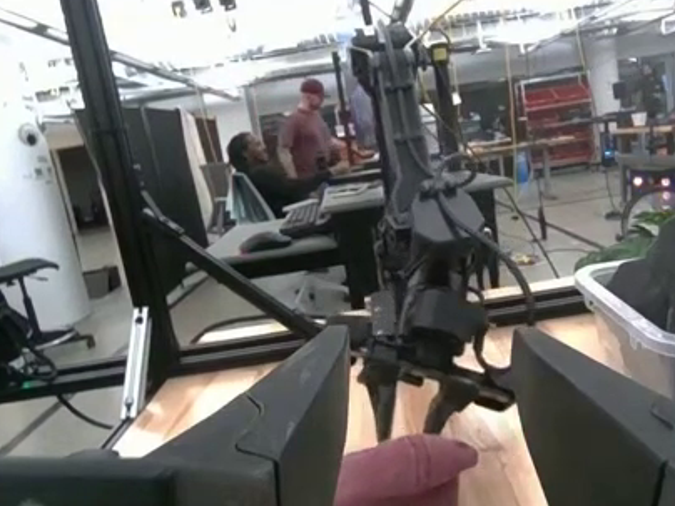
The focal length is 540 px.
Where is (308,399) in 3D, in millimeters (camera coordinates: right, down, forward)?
(-4, 20, 73)

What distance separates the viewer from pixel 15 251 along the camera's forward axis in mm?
4176

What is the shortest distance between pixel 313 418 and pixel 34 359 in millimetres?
890

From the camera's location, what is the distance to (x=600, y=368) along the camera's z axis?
0.08m

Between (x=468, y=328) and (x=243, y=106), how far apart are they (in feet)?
15.71

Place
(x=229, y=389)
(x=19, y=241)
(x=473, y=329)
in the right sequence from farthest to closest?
(x=19, y=241) > (x=229, y=389) > (x=473, y=329)

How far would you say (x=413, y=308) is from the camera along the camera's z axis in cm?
46.2

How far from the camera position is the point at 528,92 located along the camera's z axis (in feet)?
15.16

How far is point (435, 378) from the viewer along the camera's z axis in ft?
1.57

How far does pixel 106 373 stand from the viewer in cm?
79.3

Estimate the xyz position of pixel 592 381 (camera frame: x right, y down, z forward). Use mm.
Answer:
(37, 19, 76)

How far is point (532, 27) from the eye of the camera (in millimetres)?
4464

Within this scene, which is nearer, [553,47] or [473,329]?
[473,329]

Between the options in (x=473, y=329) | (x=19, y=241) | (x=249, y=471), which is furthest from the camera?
(x=19, y=241)

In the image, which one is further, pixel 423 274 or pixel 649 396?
pixel 423 274

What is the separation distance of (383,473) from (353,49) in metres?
0.45

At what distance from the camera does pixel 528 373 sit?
3.62 inches

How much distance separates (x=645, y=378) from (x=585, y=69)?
4966 millimetres

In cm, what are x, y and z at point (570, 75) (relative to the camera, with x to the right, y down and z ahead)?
(203.1, -154.2, 456.0)

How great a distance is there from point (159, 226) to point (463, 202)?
0.44m

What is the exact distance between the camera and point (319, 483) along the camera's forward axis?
0.08 metres

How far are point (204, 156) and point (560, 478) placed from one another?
497.2cm

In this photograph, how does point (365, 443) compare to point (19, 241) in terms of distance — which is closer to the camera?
point (365, 443)
